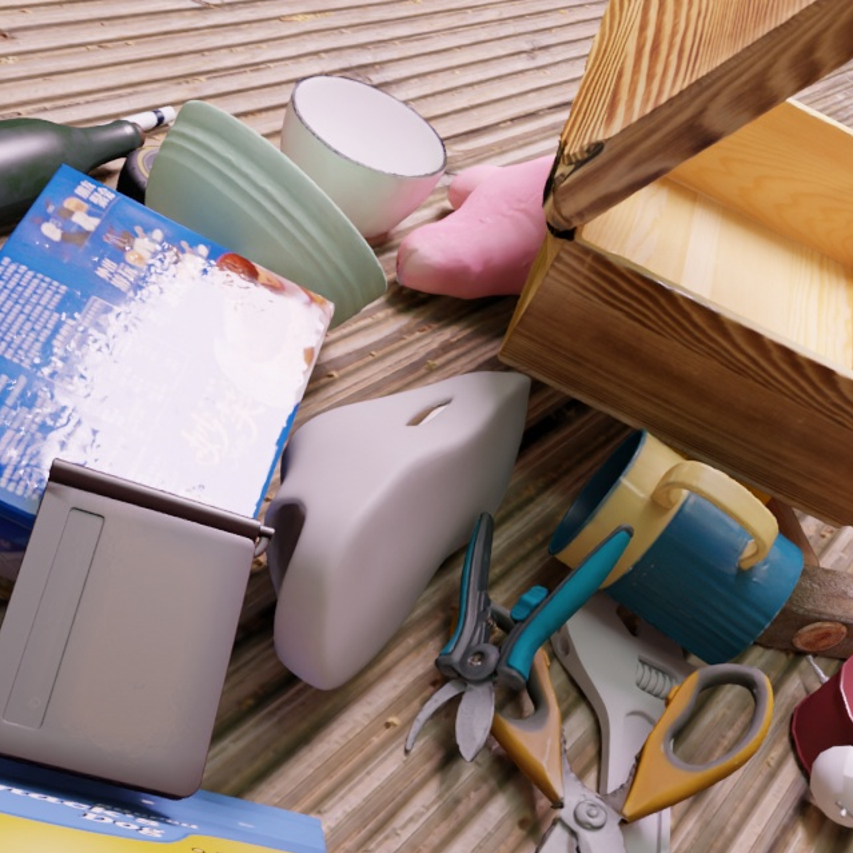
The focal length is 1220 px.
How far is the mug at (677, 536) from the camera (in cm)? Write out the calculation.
Edges: (587, 481), (779, 615)
Physical size ≈ 12.1 cm
Size in the image = sqrt((779 - 587)^2 + (615 - 481)^2) = 234 px
Depth = focal length * physical size / size in the image = 1220 * 12.1 / 234 = 63.1 cm
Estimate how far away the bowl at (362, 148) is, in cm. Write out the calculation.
Edges: (299, 80), (419, 206)
Physical size ≈ 11.9 cm
Size in the image = sqrt((419 - 299)^2 + (206 - 80)^2) = 174 px
Depth = focal length * physical size / size in the image = 1220 * 11.9 / 174 = 83.4 cm
